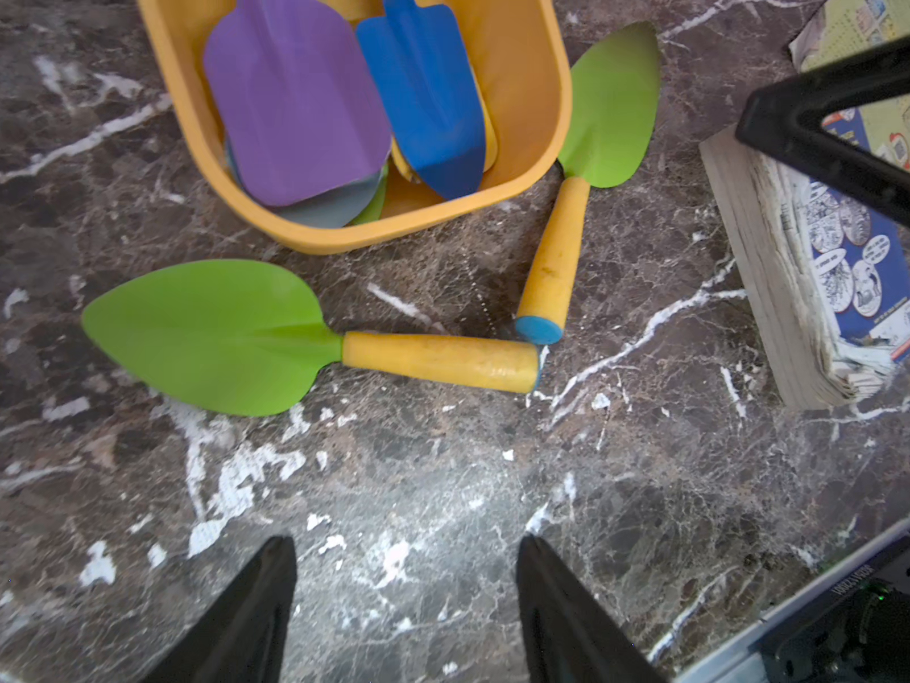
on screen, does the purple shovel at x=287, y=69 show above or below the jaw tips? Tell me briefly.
In the image, the purple shovel at x=287, y=69 is above the jaw tips.
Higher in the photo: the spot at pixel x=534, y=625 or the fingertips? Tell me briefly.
In the photo, the fingertips appear higher than the spot at pixel x=534, y=625.
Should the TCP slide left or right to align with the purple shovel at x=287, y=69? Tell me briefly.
Left!
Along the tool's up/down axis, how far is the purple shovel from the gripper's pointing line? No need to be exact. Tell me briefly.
Should be 113 mm up.
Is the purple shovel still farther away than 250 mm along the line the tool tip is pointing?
Nope
